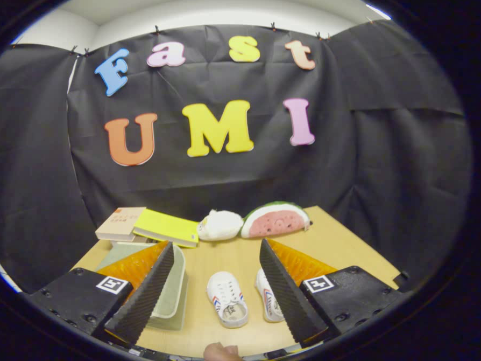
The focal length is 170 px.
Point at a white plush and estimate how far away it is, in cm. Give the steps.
Position in the image: (220, 224)
Edges: (197, 225), (242, 225)
Apparent size = 242 − 197 = 45 px
Real size ≈ 17.5 cm
Distance = focal length × real size / apparent size = 170 × 17.5 / 45 = 66.1 cm
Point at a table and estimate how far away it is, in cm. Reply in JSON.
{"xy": [342, 242], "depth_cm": 46.9}
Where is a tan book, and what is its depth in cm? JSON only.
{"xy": [119, 223], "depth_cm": 56.5}
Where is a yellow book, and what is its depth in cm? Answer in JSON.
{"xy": [167, 227], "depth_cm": 61.8}
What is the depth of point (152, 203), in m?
0.87
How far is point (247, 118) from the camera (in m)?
0.85
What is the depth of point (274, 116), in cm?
84.6
